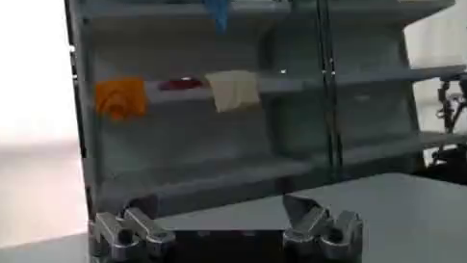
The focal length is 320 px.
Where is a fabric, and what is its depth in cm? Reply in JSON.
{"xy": [233, 84], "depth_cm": 126.9}
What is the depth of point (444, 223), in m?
0.501
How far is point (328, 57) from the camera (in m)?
1.256
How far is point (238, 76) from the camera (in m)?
1.281
